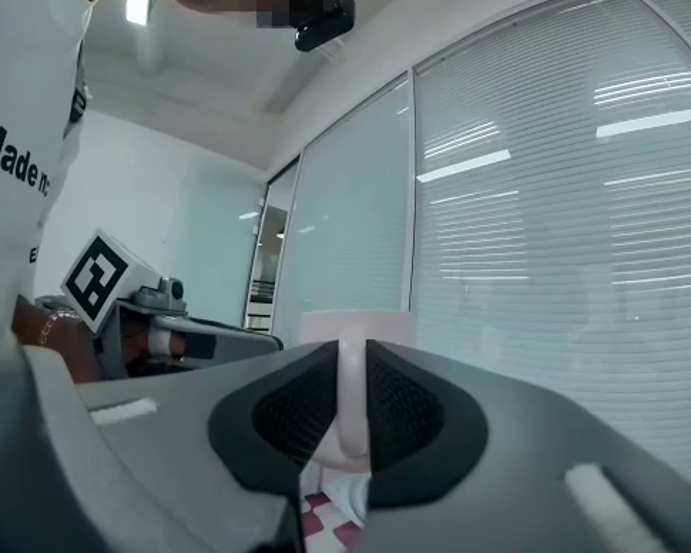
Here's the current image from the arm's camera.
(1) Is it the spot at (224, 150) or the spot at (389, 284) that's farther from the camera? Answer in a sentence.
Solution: Depth comparison of the spot at (224, 150) and the spot at (389, 284): the farther is the spot at (224, 150).
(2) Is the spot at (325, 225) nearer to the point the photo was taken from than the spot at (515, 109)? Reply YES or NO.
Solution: NO
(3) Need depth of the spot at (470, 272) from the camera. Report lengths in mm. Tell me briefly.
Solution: The spot at (470, 272) sits 552 mm from the camera.
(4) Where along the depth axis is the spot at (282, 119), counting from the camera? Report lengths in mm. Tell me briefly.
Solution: The spot at (282, 119) sits 2266 mm from the camera.
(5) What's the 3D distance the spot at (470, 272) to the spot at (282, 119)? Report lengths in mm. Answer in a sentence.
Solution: The spot at (282, 119) lies at a distance from the spot at (470, 272) of about 2883 mm.
